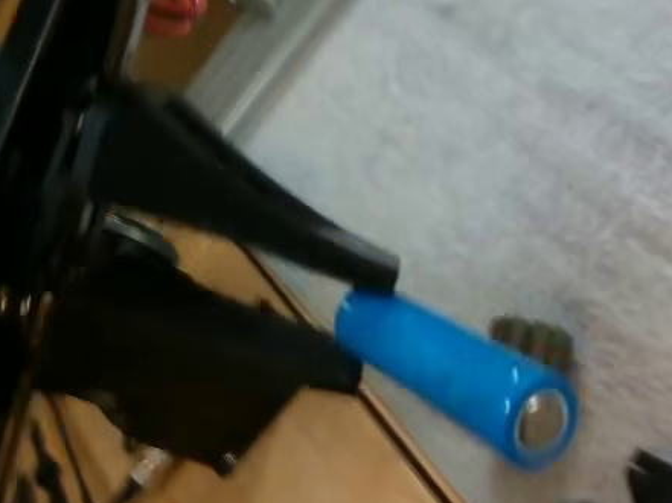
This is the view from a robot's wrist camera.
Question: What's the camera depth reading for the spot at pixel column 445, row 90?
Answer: 58.0 cm

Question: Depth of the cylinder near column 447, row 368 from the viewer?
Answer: 18.3 cm

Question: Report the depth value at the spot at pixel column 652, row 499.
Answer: 38.1 cm

